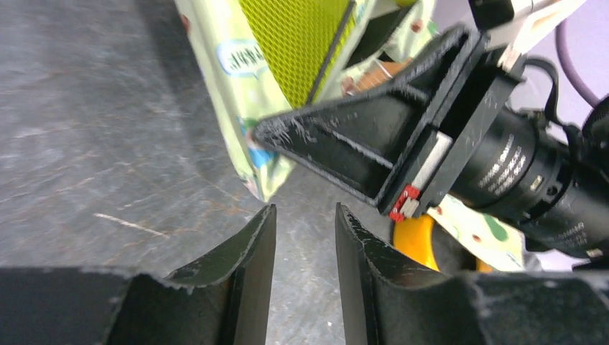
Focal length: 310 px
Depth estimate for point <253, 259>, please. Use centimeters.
8.5
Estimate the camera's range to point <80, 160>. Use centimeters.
29.9
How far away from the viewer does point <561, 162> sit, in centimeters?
16.0
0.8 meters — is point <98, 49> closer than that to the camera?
Yes.
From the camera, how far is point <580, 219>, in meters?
0.160
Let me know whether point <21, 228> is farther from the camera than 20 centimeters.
Yes.
